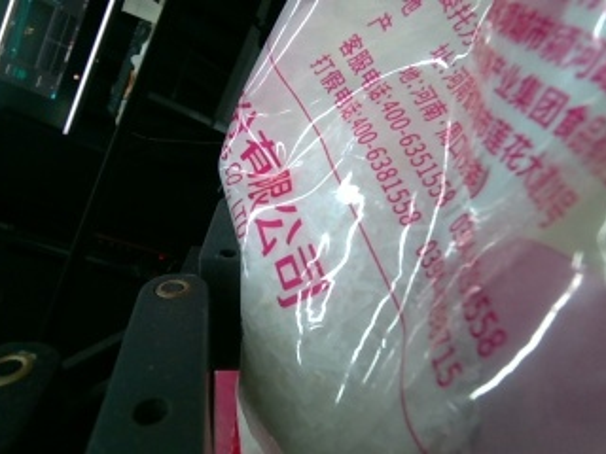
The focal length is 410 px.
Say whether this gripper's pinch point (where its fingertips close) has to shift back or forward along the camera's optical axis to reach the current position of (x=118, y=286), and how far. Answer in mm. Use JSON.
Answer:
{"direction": "forward", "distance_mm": 1288}

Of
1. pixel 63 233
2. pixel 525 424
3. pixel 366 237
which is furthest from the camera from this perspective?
pixel 63 233

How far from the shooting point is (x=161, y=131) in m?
1.572

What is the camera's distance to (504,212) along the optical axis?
0.063 m

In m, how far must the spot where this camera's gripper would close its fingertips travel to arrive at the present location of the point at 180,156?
1.663

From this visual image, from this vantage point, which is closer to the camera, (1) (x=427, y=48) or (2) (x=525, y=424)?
(2) (x=525, y=424)

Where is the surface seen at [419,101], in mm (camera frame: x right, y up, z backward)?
(22, 24, -79)

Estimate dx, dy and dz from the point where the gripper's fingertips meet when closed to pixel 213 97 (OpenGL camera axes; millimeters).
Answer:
(-367, 526, -1514)

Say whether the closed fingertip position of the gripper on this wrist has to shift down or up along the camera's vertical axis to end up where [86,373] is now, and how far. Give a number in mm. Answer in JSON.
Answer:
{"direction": "down", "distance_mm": 18}

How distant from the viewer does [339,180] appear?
8.0 centimetres

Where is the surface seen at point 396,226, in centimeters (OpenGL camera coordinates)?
(1.6, 0.0, -7.3)

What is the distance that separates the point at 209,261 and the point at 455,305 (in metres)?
0.050

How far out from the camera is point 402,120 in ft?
0.258

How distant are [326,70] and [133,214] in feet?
5.654

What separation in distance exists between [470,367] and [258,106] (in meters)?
0.069

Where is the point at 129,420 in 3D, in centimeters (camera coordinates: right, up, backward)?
(-2.1, -2.4, -4.9)

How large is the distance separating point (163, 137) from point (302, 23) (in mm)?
1587

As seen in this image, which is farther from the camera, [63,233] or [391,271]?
[63,233]

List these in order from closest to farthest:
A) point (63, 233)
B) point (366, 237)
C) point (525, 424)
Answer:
point (525, 424) → point (366, 237) → point (63, 233)

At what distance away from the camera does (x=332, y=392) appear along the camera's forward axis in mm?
69

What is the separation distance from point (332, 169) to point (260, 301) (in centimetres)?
2.9

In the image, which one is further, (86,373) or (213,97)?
(213,97)

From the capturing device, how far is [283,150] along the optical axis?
0.089 metres

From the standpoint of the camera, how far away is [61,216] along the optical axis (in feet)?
5.257

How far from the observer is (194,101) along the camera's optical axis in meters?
1.596

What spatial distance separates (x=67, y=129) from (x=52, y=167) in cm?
18.0

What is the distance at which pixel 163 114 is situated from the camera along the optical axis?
5.042ft
